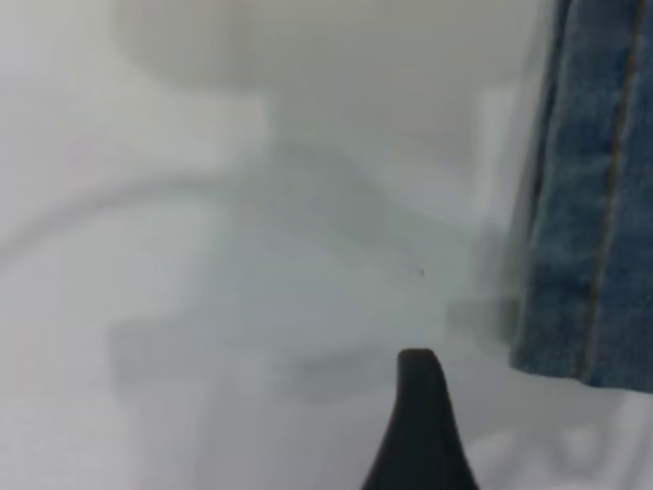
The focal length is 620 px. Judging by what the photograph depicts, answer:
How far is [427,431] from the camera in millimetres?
94

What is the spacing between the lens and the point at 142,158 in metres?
0.15

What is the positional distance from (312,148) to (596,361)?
84 mm

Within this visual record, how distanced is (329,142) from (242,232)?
31 mm

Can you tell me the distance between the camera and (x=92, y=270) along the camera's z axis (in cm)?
15.2

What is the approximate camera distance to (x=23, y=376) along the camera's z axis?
0.15m

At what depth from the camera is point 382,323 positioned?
16.3cm

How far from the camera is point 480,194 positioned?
0.16m

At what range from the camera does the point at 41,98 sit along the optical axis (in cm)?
14.2

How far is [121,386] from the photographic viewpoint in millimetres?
159

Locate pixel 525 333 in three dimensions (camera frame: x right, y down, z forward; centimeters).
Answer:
(4.5, 1.9, 14.8)

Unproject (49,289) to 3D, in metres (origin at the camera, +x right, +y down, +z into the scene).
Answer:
(-0.068, 0.009, 0.151)

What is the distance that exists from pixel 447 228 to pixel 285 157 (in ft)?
0.15

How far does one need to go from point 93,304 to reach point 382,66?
0.09 m

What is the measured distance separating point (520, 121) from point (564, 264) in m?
0.04

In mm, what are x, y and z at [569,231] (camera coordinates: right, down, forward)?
(54, -5, 143)

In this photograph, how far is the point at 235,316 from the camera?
15.8 centimetres

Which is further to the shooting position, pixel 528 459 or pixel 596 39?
pixel 528 459

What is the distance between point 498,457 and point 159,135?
124 millimetres
